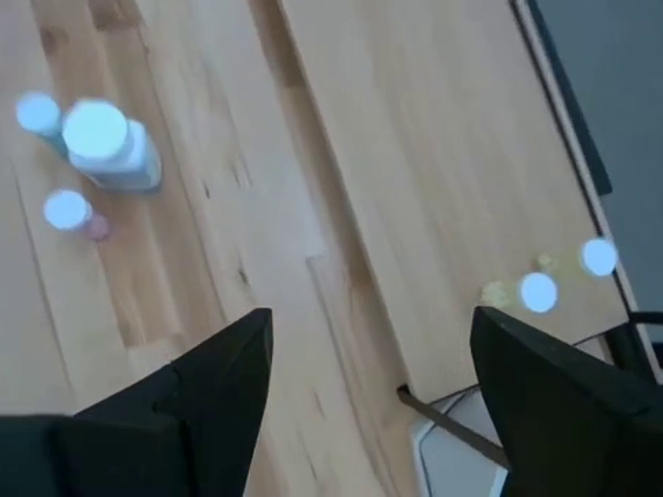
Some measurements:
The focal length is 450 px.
distance from camera to the surface at (x=554, y=21)?
A: 324.3 centimeters B: 149.2 centimeters C: 220.0 centimeters D: 478.2 centimeters
B: 149.2 centimeters
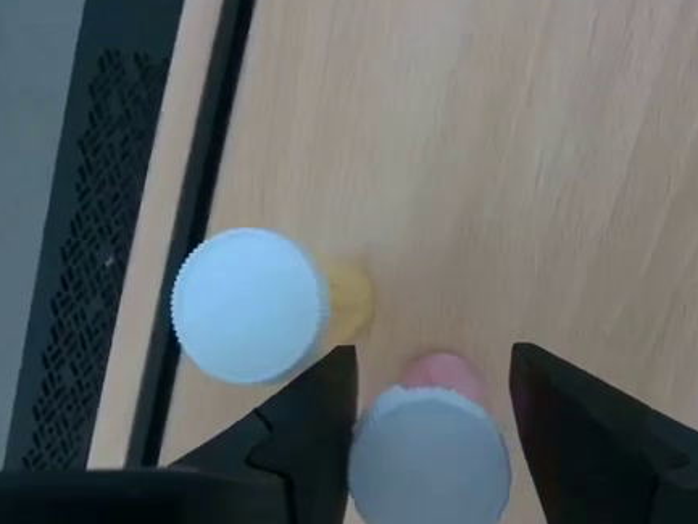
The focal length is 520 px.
distance from camera to the surface at (x=481, y=191)?
A: 9.2 centimeters B: 14.2 centimeters
B: 14.2 centimeters
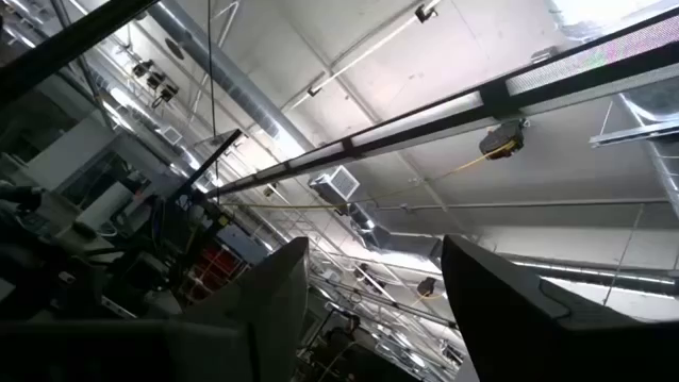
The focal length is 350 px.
distance from camera to the surface at (x=646, y=38)?
A: 83.1 centimeters B: 37.9 centimeters C: 56.1 centimeters D: 25.6 centimeters
A: 83.1 centimeters
